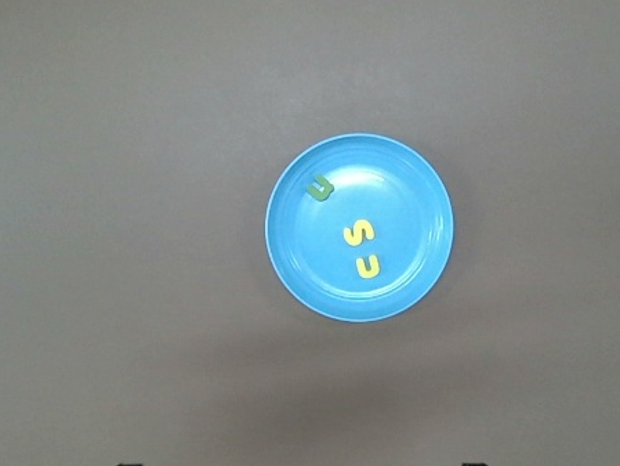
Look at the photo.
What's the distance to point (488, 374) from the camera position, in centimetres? It's about 58.9 centimetres away.
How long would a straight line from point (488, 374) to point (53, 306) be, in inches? Looks like 19.6 inches.
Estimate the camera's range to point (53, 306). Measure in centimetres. It's roughly 60.9 centimetres from the lens.
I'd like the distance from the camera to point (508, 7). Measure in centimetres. It's about 56.2 centimetres away.
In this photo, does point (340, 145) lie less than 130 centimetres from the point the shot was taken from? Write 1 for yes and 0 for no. 1
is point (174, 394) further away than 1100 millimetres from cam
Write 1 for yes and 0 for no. 0
